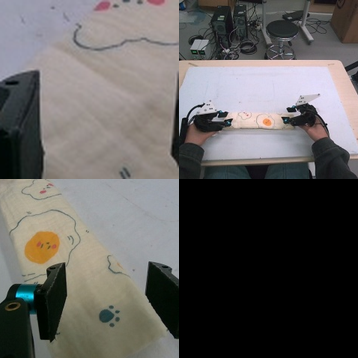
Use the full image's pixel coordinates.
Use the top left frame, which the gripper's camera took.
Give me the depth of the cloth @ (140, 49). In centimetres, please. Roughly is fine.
The camera is 15 centimetres from the cloth @ (140, 49).

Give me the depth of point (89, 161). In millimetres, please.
Around 111 millimetres.

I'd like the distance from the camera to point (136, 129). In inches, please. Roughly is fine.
Roughly 4 inches from the viewpoint.

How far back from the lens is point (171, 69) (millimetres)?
144 millimetres.

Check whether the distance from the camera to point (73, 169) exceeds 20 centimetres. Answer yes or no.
No

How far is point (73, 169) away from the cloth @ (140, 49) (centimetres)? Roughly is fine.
About 6 centimetres, straight-line.

